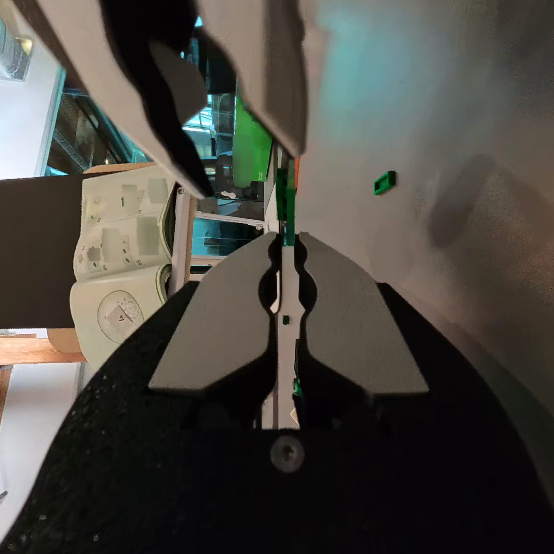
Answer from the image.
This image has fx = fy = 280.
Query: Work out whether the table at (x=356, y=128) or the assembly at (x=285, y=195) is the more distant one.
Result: The table
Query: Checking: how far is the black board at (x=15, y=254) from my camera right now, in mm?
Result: 523 mm
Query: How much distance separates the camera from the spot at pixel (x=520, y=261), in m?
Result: 0.081 m
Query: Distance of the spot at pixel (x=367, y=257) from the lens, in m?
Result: 0.172 m
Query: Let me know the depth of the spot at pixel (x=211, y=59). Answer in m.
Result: 2.132 m
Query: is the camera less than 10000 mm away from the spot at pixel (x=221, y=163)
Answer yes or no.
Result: Yes
